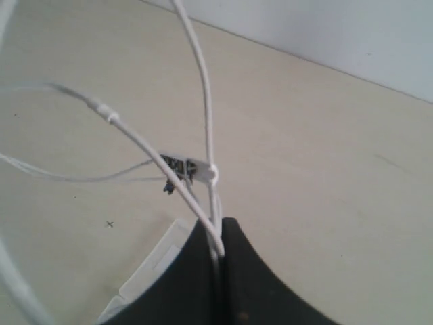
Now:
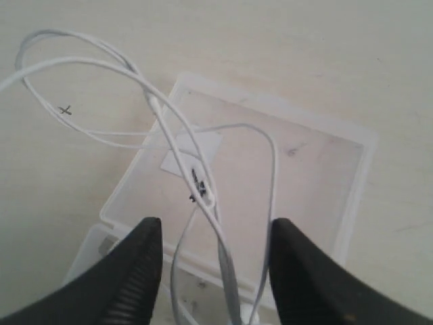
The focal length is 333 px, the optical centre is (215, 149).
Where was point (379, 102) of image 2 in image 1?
[280, 258]
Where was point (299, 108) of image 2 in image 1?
hidden
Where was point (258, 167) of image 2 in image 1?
hidden
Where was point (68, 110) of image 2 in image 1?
[111, 224]
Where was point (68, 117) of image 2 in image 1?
[112, 230]
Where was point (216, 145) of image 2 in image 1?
hidden
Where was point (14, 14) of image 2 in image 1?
[93, 156]
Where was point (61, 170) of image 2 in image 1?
[102, 262]
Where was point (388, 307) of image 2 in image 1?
on the gripper
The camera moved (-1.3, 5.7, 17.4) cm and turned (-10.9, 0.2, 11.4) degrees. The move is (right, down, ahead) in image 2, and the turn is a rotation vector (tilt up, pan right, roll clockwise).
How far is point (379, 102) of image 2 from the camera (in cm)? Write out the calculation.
In image 1: (280, 258)
Lens distortion: small
With the camera's turn undone = (280, 258) rotated by (10.9, -0.2, -11.4) degrees = (290, 178)
Shift in x = 290 - 379 = -89 px
Pixels from centre = 290 - 215 = 75 px
Depth = (focal length × move right - pixels from centre × move ahead) / shift = (333 × (-1.3) - 75 × 17.4) / (-89) = (-432.9 - 1305) / (-89) = -1737.9 / (-89) = 19.5 cm
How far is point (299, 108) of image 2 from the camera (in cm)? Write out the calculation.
In image 1: hidden, so can't triangulate
Depth by eye ≈ 19.3 cm
